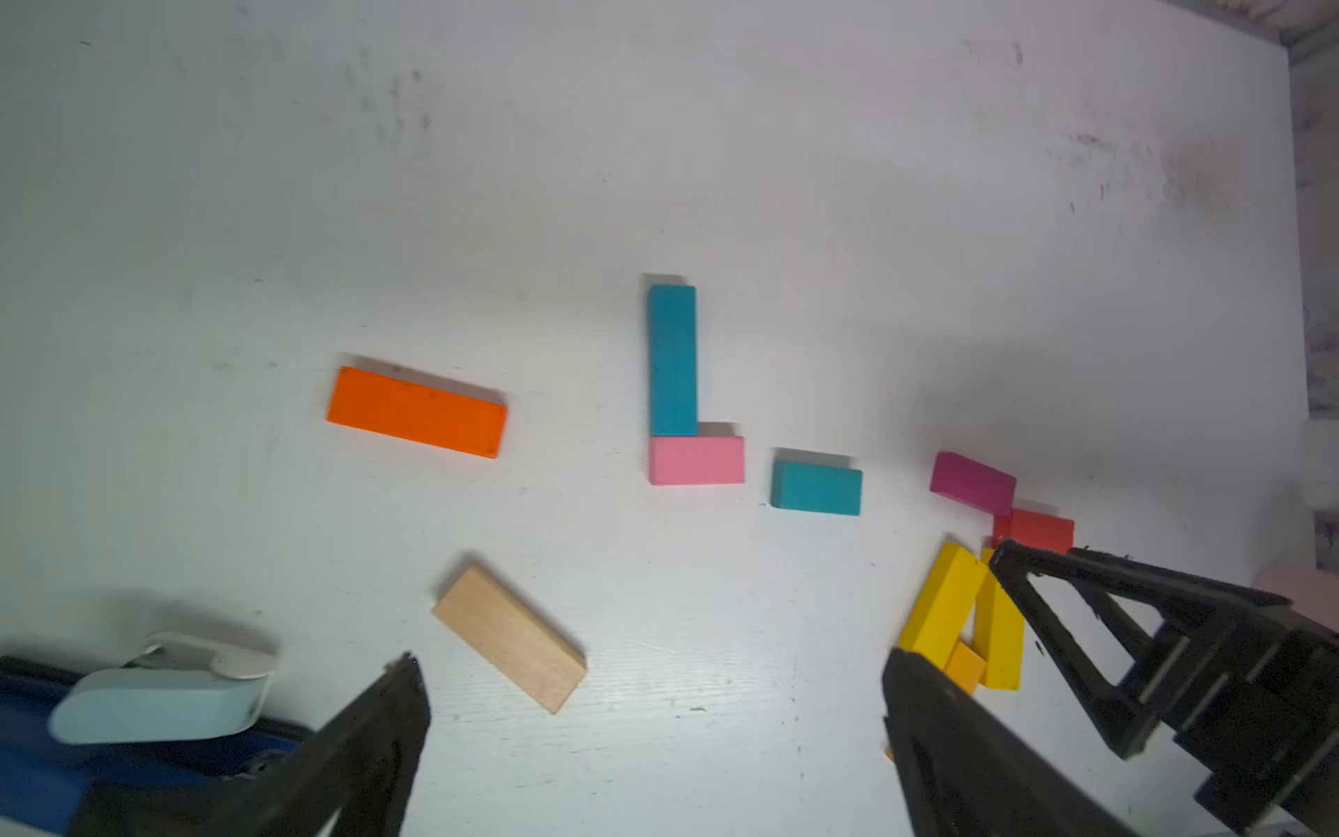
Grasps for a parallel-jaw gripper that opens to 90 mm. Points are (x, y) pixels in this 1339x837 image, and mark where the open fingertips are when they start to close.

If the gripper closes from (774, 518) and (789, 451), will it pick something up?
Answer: Yes

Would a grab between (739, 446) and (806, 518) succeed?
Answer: No

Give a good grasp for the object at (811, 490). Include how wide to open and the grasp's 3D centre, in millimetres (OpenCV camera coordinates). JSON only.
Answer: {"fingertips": [[808, 527], [815, 448]], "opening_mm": 50, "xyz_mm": [102, 48, 322]}

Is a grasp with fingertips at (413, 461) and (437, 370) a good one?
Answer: Yes

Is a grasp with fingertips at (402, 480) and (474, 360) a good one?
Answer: Yes

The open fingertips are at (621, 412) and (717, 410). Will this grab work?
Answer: Yes

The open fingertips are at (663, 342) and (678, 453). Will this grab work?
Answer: No

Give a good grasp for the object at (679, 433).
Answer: [[634, 385], [705, 387]]

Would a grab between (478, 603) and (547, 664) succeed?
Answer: No

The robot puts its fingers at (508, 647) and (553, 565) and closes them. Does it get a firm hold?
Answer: No

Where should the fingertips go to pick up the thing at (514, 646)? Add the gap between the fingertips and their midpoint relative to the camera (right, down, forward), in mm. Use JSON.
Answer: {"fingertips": [[481, 675], [545, 595]], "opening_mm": 53, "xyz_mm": [-87, 121, 273]}

